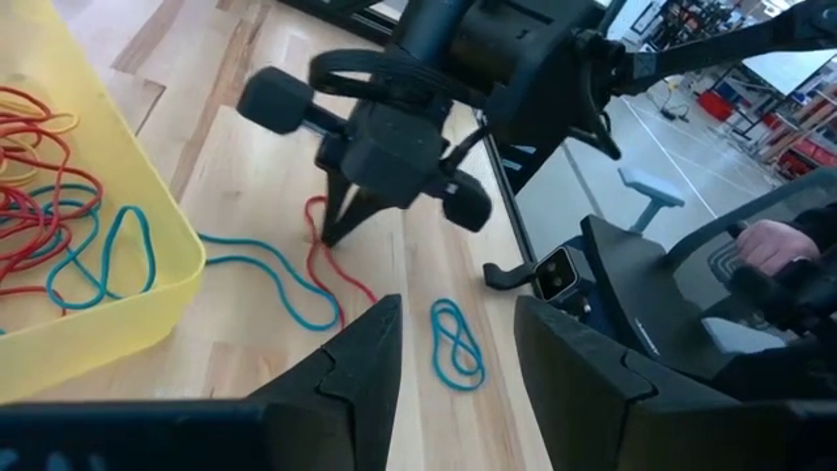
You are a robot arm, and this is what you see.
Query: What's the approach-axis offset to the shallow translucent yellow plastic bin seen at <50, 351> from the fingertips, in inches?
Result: ~2.1 in.
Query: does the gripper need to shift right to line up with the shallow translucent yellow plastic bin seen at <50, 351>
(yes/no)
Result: No.
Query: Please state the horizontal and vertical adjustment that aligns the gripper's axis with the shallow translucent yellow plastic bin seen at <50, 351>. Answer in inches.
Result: 6.6 in to the left / 1.9 in down.
